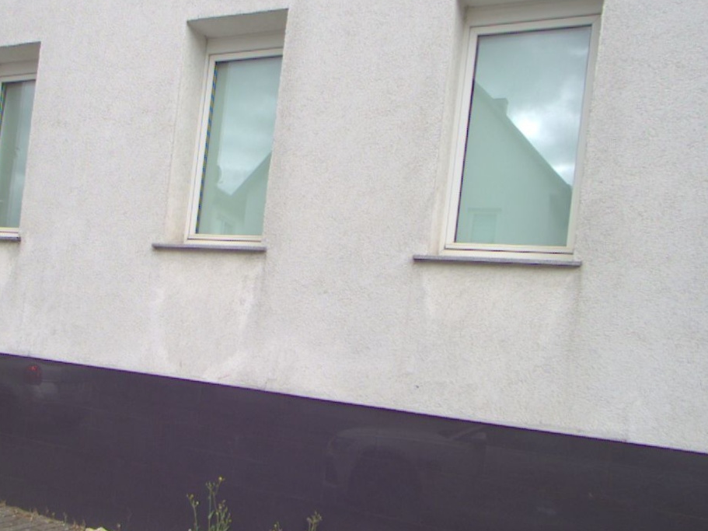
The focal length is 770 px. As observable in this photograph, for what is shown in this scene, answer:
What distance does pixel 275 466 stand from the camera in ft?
14.9

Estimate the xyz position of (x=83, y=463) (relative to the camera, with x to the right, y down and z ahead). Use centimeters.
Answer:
(-189, 133, 507)

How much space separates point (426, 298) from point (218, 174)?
6.08 ft

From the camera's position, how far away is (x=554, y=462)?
400 cm

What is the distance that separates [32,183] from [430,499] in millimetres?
3695

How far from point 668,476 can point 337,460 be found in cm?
168

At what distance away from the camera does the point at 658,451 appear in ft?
12.6

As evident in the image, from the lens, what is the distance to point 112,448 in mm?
4987

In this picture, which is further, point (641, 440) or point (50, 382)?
point (50, 382)

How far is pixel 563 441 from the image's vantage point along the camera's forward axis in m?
4.01

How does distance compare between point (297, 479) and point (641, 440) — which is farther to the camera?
point (297, 479)

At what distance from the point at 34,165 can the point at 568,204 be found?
3.76 meters

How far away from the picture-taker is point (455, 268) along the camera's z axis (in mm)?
4383

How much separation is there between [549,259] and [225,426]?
212cm

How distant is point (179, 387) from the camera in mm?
4870

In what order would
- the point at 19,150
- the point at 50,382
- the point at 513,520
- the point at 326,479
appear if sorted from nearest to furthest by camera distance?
the point at 513,520, the point at 326,479, the point at 50,382, the point at 19,150

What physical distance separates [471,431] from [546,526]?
590mm

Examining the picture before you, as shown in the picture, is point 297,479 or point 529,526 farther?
point 297,479

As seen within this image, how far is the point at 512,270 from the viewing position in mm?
4279

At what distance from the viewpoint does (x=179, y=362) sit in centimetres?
494

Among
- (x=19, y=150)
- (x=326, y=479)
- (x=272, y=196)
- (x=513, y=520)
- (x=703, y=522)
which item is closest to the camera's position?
(x=703, y=522)

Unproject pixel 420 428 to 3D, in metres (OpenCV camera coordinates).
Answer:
(0.36, 0.87, 4.28)

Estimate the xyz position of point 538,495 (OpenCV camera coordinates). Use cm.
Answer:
(94, 114, 400)
